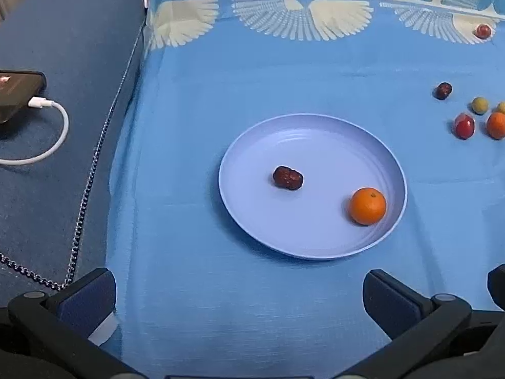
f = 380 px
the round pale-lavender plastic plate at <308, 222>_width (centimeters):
19.8
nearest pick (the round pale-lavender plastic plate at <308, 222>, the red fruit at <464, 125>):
round pale-lavender plastic plate
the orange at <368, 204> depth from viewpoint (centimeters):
36.0
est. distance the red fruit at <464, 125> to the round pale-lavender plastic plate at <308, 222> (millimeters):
262
